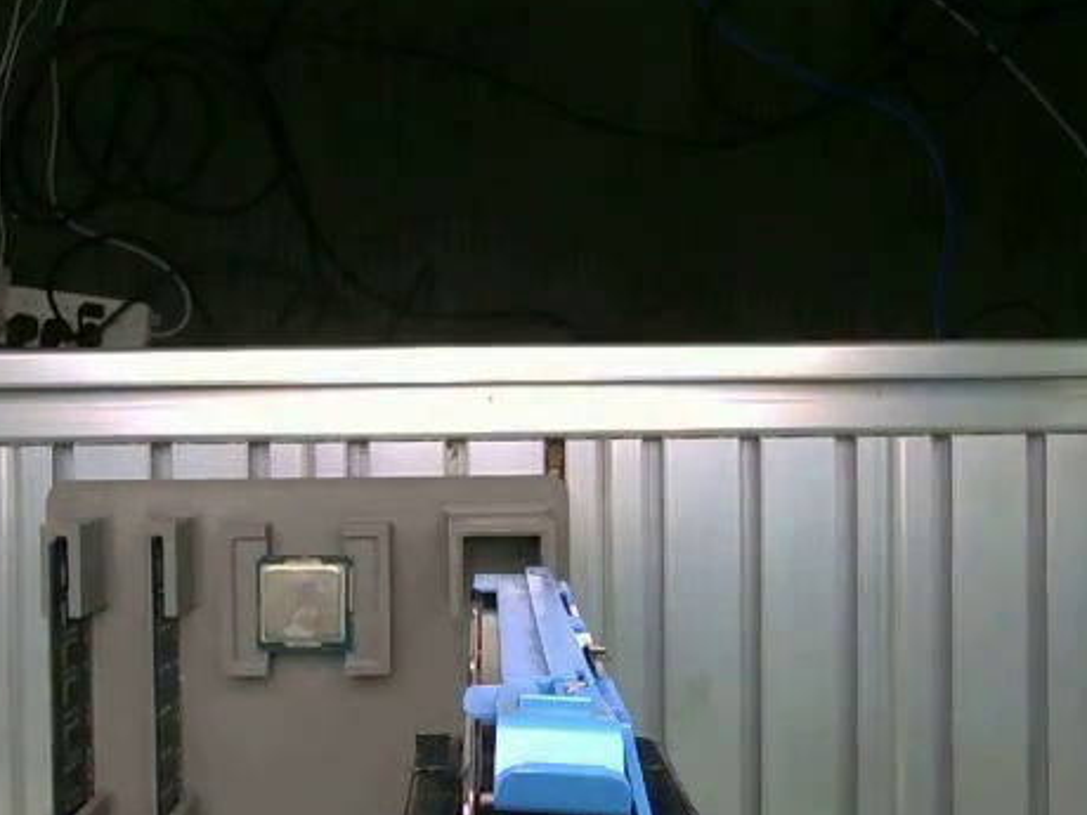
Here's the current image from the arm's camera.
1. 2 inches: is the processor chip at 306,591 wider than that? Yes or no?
no
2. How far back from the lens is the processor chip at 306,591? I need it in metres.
0.358 metres
